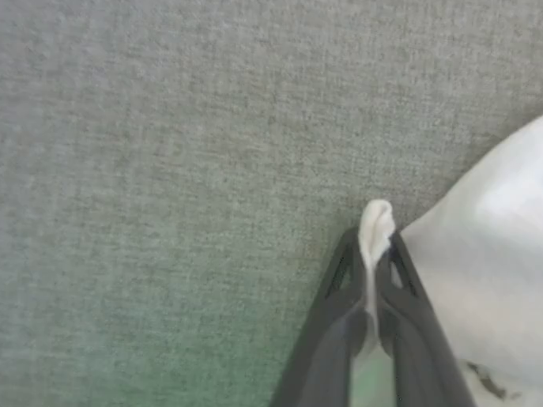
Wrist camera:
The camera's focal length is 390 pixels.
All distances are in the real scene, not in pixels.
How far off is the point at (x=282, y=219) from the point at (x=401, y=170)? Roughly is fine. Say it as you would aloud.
three centimetres

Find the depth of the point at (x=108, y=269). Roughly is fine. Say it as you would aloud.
ten centimetres

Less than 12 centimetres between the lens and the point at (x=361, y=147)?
yes

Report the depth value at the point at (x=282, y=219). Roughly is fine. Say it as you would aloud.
nine centimetres

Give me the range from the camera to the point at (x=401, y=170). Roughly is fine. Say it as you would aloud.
nine centimetres

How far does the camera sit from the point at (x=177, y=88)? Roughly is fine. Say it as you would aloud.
ten centimetres

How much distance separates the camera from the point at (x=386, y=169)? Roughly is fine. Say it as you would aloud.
nine centimetres

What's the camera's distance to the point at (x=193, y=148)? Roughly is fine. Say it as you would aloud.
ten centimetres

